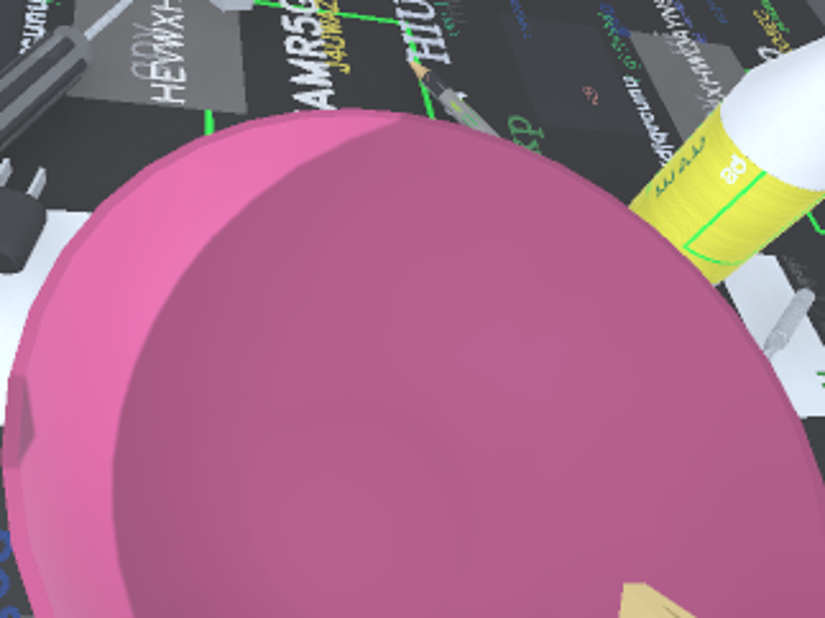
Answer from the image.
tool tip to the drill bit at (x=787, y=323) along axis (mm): 213
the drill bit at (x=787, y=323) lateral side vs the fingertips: right
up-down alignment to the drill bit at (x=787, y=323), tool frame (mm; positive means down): -4
